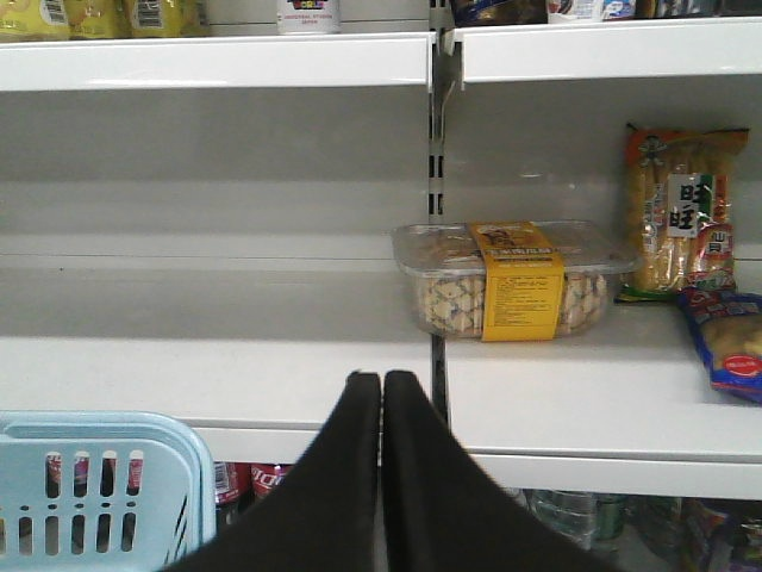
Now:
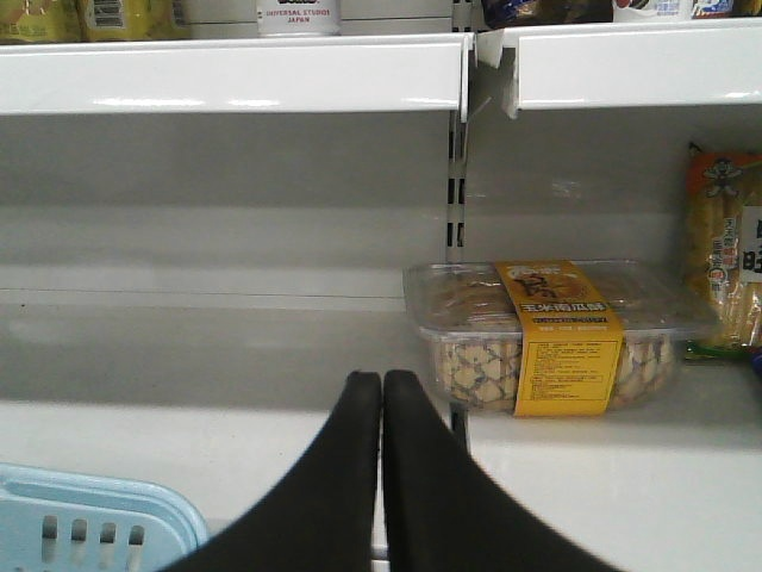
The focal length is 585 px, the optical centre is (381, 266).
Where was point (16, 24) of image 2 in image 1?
[80, 24]
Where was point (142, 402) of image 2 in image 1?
[176, 338]
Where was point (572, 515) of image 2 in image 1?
[521, 402]
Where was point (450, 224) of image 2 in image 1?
[431, 195]
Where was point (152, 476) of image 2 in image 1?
[193, 385]
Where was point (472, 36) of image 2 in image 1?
[435, 33]
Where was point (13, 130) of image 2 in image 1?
[55, 116]
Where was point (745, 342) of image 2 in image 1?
[671, 285]
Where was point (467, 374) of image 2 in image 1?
[444, 307]
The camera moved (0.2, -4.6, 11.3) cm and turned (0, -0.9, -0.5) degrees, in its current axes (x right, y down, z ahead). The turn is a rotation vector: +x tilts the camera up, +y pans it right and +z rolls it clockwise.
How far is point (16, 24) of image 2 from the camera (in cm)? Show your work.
In image 1: (80, 24)
Lens distortion: small
Corrected for the turn = (80, 24) rotated by (0, 0.9, 0.5) degrees = (94, 23)
Parallax in x = 94 − 16 = 78 px
Pixels from centre = 94 − 381 = -287 px
Depth = (focal length × move right − pixels from centre × move ahead) ÷ parallax = (585 × 0.2 − (-287) × 11.3) ÷ 78 = (117 − (-3243.1)) ÷ 78 = 3360.1 ÷ 78 = 43.1 cm
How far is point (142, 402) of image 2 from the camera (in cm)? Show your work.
In image 1: (176, 338)
Lens distortion: small
Corrected for the turn = (176, 338) rotated by (0, 0.9, 0.5) degrees = (186, 336)
Parallax in y = 336 − 402 = -66 px
Pixels from centre = 336 − 266 = 70 px
Depth = (focal length × move down − pixels from centre × move ahead) ÷ parallax = (585 × (-4.6) − 70 × 11.3) ÷ (-66) = (-2691 − 791) ÷ (-66) = -3482 ÷ (-66) = 52.8 cm
